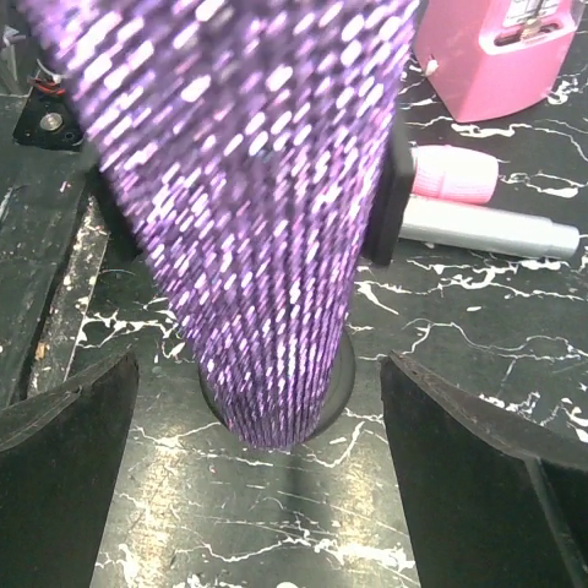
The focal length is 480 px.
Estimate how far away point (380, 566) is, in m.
0.29
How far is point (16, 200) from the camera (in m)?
0.41
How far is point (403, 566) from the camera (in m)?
0.29
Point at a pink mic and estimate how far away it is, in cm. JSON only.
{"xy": [455, 174], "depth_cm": 35.6}
